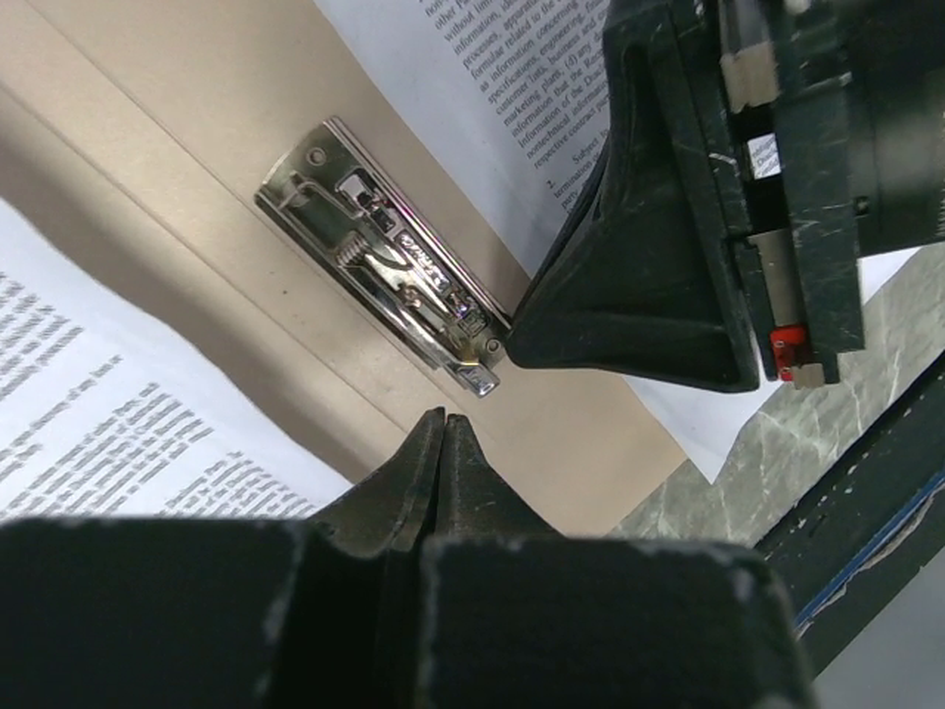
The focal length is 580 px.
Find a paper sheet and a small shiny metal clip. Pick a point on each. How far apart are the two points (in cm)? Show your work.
Paper sheet: at (123, 424), depth ≈ 18.1 cm
Small shiny metal clip: at (327, 192), depth ≈ 17.6 cm
Offset across the image ≈ 9.7 cm
Depth offset = 18.1 − 17.6 = 0.5 cm
Distance = √(offset across the image² + depth offset²) = √(9.7² + 0.5²) = 9.7 cm
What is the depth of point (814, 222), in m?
0.106
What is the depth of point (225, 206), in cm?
16.9
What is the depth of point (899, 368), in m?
0.290
